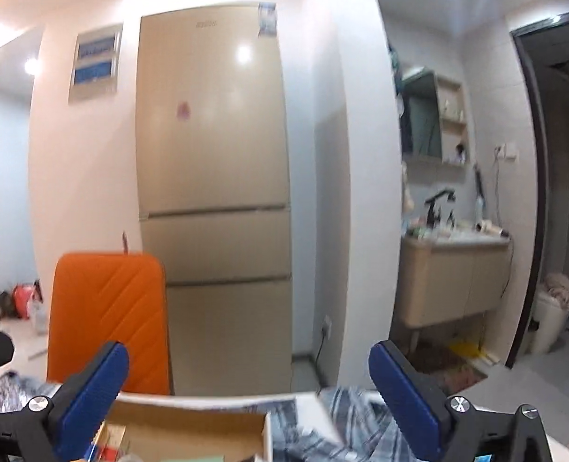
closer to viewer the point at (257, 259) vs the point at (373, 405): the point at (373, 405)
the point at (165, 31) depth (from camera): 804 mm
measured depth of the point at (476, 136): 1620 mm
lens-to-point at (71, 258) distance: 544 mm
